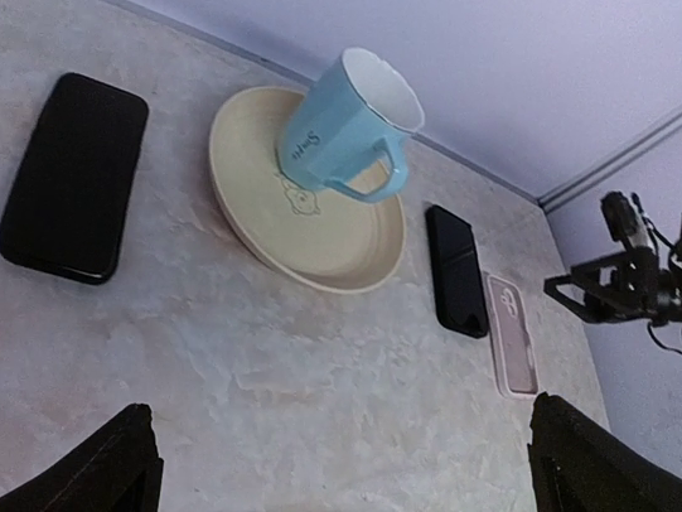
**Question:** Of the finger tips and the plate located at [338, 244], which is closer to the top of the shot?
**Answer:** The plate located at [338, 244] is nearer the top of the shot than the finger tips.

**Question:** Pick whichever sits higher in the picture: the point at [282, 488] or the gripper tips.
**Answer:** In the picture, the gripper tips appear higher than the point at [282, 488].

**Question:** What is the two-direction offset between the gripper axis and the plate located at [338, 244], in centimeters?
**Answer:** Shift 0.1 cm right and 10.6 cm down.

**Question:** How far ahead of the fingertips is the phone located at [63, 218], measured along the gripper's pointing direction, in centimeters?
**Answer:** 14.0 cm along the approach axis.

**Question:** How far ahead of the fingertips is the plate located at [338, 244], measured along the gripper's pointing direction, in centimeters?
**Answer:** 26.7 cm along the approach axis.

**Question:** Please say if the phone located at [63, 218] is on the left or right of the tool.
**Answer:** My answer: left.

